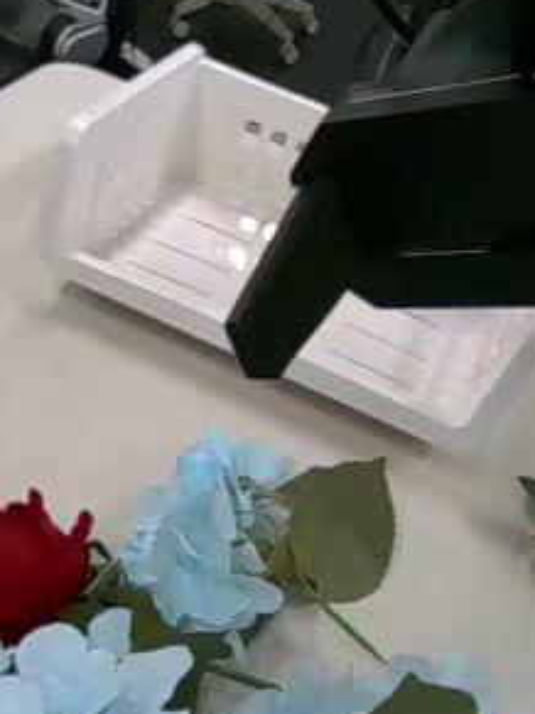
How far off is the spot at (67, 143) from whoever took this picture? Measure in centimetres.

~71.3 cm.

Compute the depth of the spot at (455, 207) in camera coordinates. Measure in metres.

~0.274 m.

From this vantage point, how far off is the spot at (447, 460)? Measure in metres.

~0.721 m.

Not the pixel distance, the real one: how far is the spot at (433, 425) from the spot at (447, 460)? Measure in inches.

~1.7 in.

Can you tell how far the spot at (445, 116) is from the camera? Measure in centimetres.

~26.0 cm.

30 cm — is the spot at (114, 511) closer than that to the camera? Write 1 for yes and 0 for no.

0

